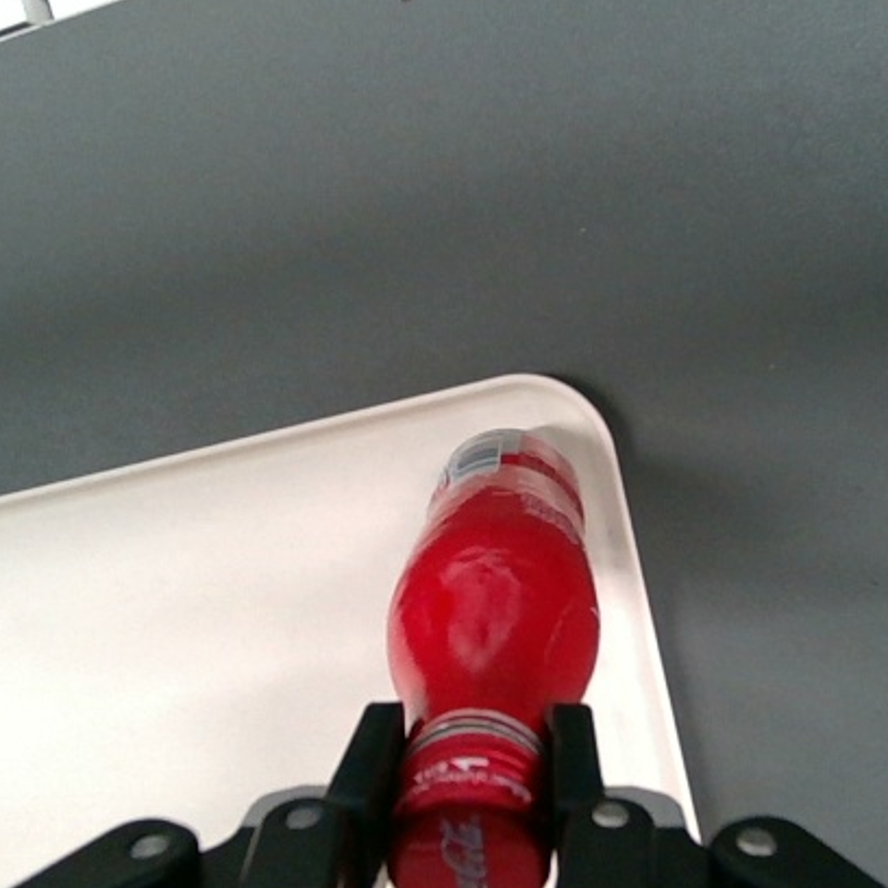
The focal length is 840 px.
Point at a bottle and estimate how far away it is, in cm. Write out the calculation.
Position in the image: (492, 614)
Endpoints: (392, 679), (588, 679)
Size in the image = 588 − 392 = 196 px
Physical size ≈ 4.0 cm
Distance from the camera = focal length × physical size / size in the image = 840 × 4.0 / 196 = 17.1 cm
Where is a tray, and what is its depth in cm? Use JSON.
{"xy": [53, 664], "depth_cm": 35.1}
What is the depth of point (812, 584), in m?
0.310
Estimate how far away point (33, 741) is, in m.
0.355
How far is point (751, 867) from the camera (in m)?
0.098
